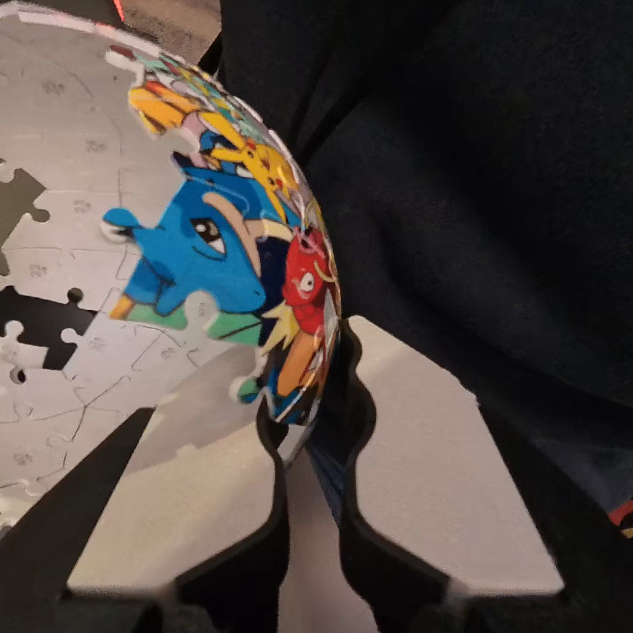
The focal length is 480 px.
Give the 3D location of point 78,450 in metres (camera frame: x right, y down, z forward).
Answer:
(-0.073, 0.042, 0.141)

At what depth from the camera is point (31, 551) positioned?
0.064 m

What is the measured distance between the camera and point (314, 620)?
0.680 feet

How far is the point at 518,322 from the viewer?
0.624 feet

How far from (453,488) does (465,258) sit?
0.134 m

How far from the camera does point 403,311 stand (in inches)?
8.52

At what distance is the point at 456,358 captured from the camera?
0.217m

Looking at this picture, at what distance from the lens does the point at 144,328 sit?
135mm

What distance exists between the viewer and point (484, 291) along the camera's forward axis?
192mm

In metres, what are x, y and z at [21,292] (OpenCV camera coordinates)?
(-0.092, -0.006, 0.150)

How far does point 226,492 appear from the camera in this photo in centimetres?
7.3

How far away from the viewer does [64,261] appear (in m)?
0.145

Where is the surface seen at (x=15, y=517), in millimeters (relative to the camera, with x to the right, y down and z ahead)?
(-89, 60, 134)
